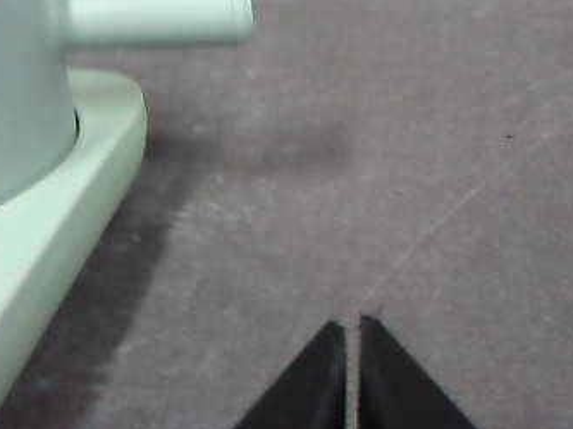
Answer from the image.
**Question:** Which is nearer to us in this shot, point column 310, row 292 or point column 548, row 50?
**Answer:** point column 310, row 292

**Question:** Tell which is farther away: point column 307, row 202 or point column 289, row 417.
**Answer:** point column 307, row 202

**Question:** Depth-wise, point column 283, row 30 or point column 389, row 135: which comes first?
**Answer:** point column 389, row 135

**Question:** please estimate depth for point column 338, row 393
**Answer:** 10.4 cm

